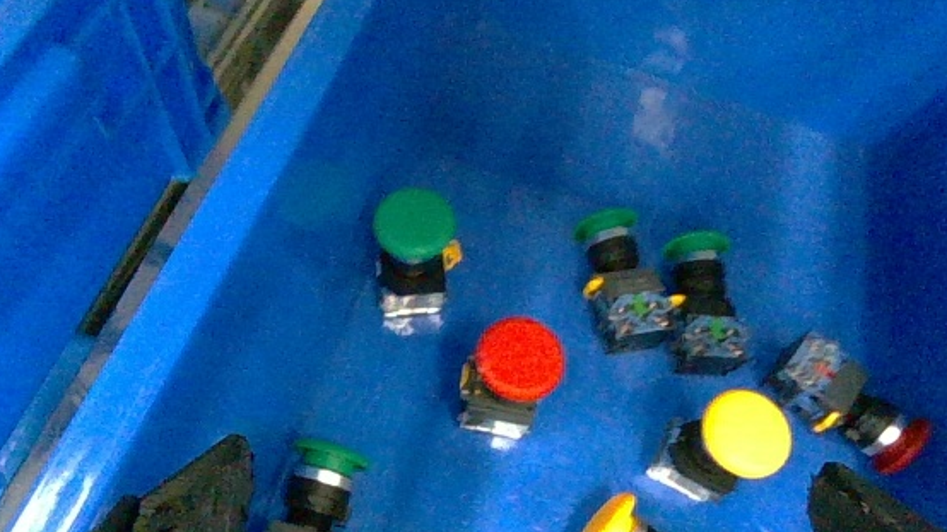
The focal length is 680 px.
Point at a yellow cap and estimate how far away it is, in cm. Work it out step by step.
Pixel: (747, 435)
Opposite edges: (747, 390), (747, 478)
Size in pixels = 478 - 390 = 88 px
True size ~ 3.8 cm
Distance = focal length * true size / size in pixels = 680 * 3.8 / 88 = 29.4 cm
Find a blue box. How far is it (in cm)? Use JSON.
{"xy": [713, 55], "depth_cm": 45.0}
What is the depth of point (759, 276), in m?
0.421
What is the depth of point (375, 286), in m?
0.381
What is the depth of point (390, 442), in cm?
34.2
